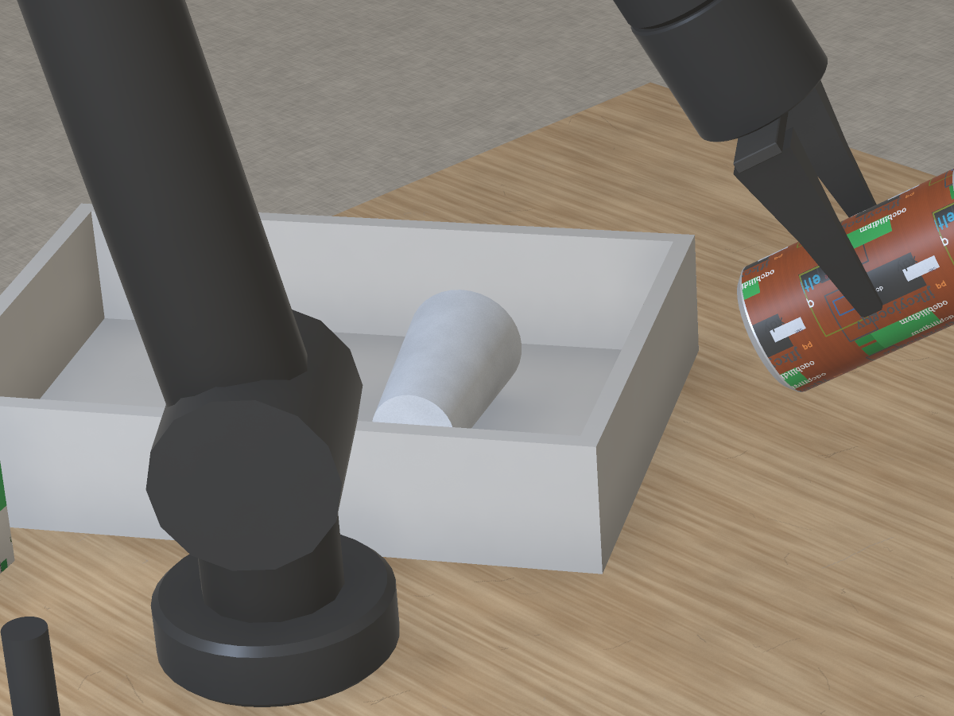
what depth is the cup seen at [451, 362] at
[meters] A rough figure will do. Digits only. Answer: 1.8
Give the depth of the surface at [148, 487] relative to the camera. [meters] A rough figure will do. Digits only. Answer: 1.5
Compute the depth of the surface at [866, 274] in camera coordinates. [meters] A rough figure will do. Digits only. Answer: 1.5
